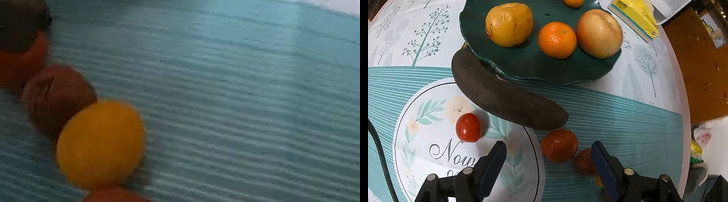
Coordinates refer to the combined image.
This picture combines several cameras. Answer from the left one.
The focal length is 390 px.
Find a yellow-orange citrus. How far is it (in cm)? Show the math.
Location: (101, 145)
Edges: (55, 145), (145, 145)
Size in pixels = 145 - 55 = 90 px
True size ≈ 3.4 cm
Depth = focal length * true size / size in pixels = 390 * 3.4 / 90 = 14.7 cm
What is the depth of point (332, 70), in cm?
15.9
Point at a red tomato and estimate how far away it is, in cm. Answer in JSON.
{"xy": [10, 64], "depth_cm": 17.4}
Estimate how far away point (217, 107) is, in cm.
16.4
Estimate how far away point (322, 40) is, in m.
0.167
